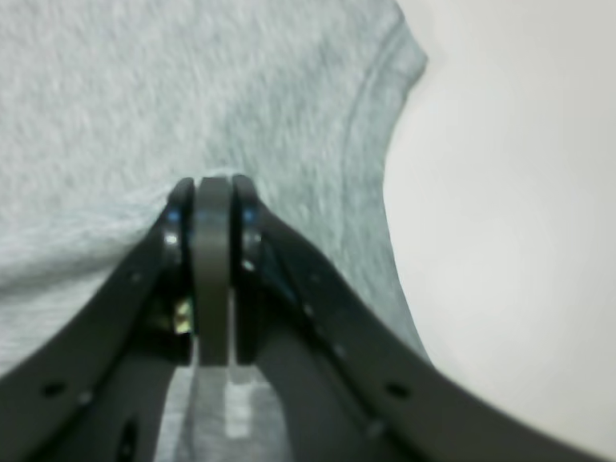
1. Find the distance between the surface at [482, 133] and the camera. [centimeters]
19.4 centimeters
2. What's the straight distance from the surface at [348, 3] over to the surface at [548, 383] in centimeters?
17.7 centimeters
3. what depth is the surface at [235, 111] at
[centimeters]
19.2 centimeters
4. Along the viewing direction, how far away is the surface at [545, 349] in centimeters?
17.9 centimeters
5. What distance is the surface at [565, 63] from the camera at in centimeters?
20.1 centimeters
